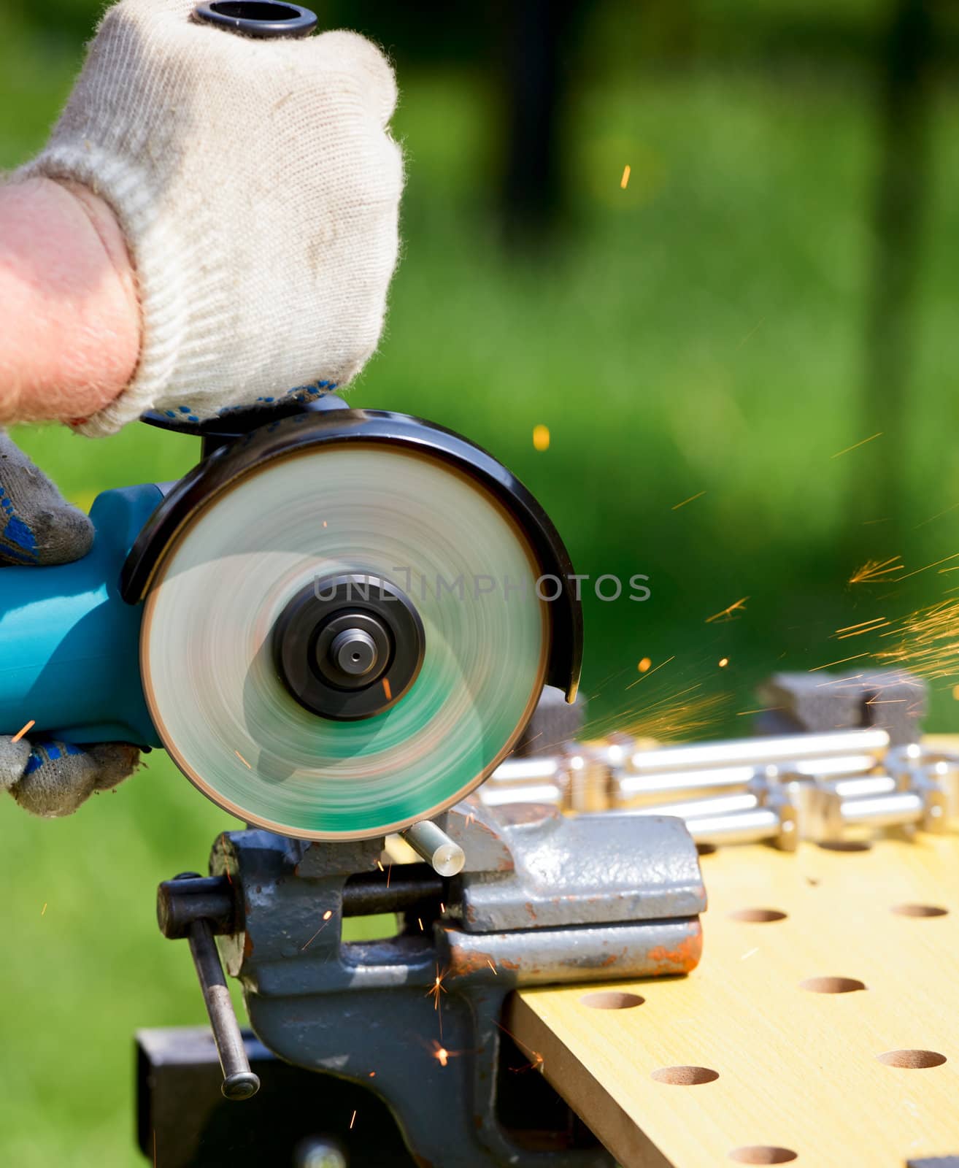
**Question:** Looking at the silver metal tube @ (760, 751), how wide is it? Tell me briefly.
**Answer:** Somewhere near 1.0 cm.

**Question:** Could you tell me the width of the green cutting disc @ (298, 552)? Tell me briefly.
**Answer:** The green cutting disc @ (298, 552): about 12.2 cm.

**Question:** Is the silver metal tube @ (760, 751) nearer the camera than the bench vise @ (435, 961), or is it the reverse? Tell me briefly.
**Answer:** The bench vise is closest.

